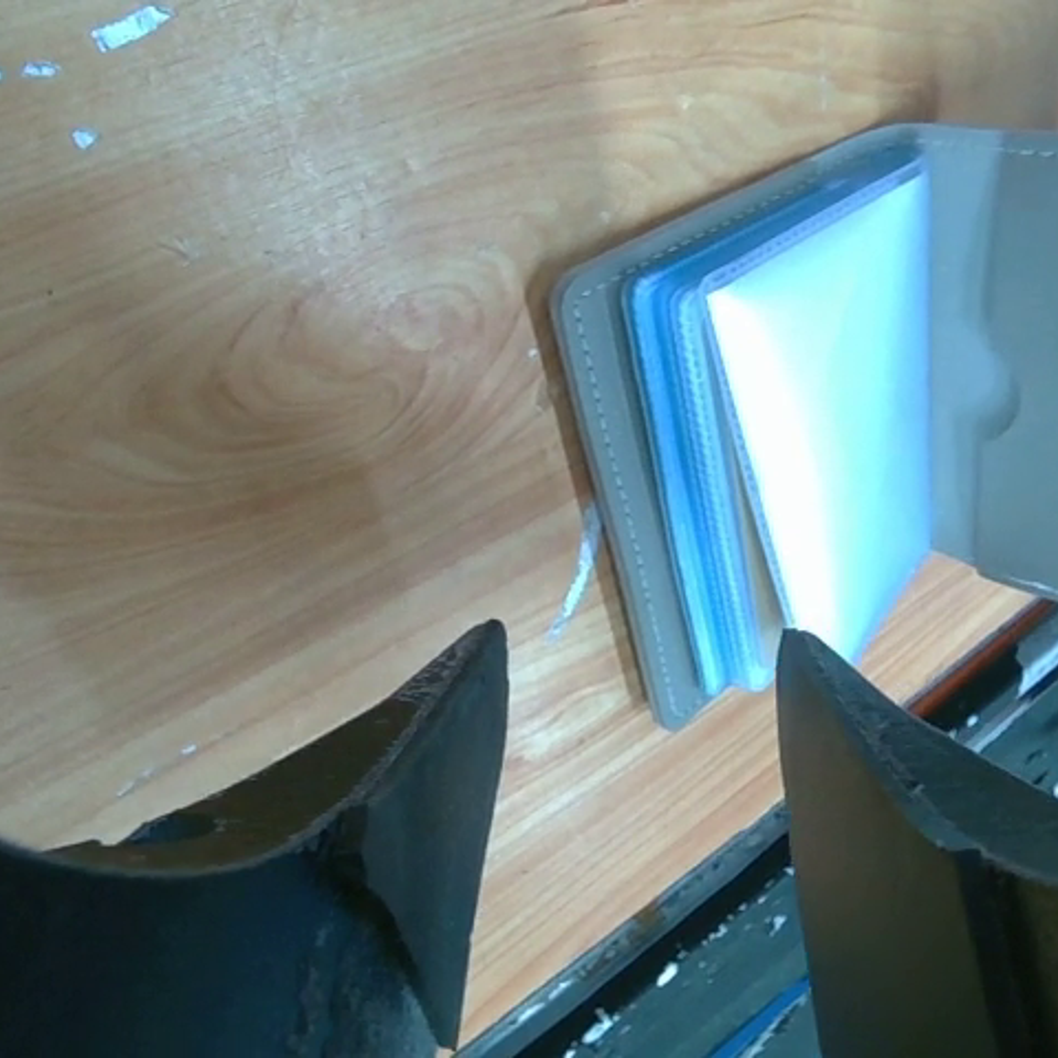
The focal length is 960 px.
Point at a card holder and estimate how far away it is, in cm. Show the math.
Pixel: (973, 347)
Opposite edges: (962, 129), (1037, 590)
Size in pixels = sqrt((1037 - 962)**2 + (590 - 129)**2) = 467 px
Actual size ~ 10.1 cm
Distance = focal length * actual size / size in pixels = 960 * 10.1 / 467 = 20.8 cm
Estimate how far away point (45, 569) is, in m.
0.124
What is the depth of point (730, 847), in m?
0.262
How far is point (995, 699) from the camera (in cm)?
32.1
